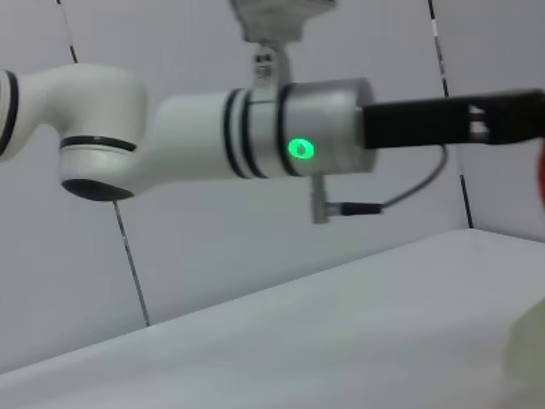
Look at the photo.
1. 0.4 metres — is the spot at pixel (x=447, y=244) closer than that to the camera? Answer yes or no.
No
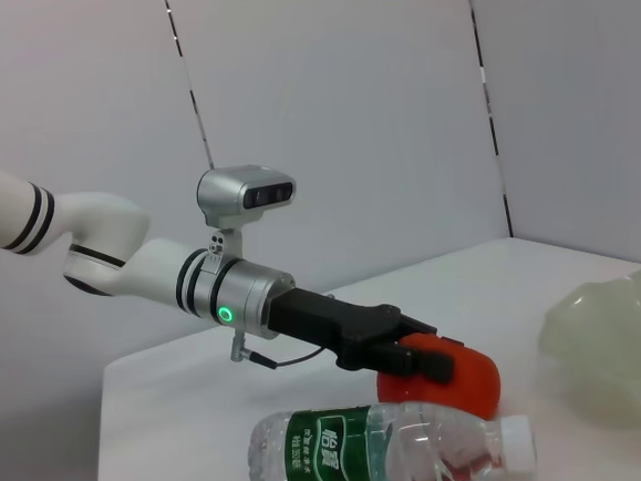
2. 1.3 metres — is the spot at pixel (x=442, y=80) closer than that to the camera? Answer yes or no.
Yes
